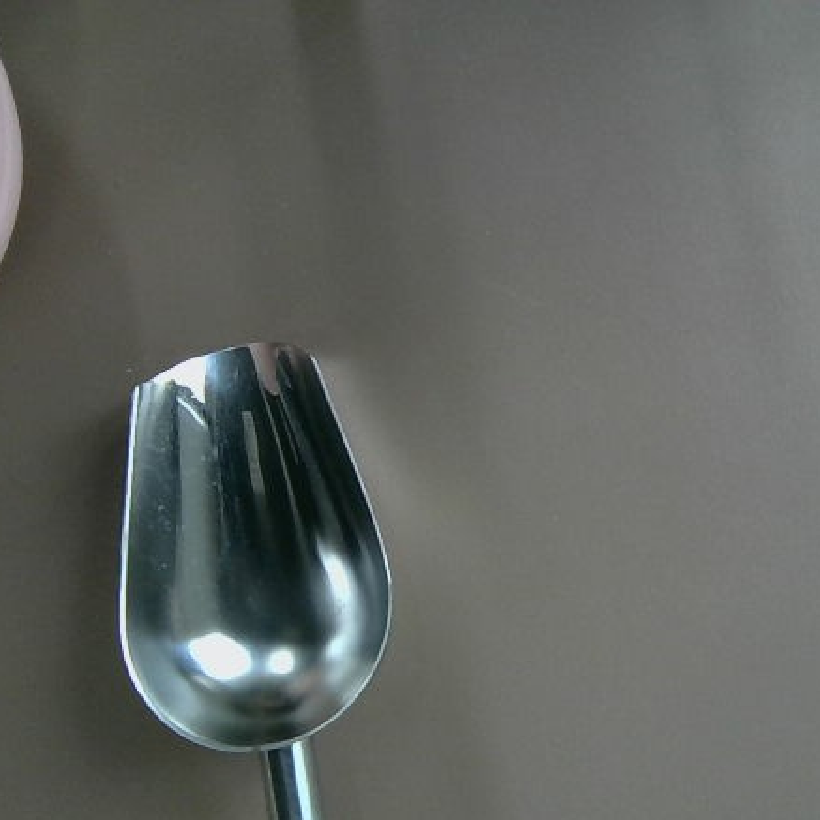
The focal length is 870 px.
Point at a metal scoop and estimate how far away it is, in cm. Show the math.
Location: (250, 565)
Edge pixels: (119, 622), (389, 622)
Span in pixels = 389 - 119 = 270 px
Actual span ~ 9.7 cm
Depth = focal length * actual span / span in pixels = 870 * 9.7 / 270 = 31.3 cm
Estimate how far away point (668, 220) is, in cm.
33.3
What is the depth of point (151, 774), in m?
0.347
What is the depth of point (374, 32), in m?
0.334
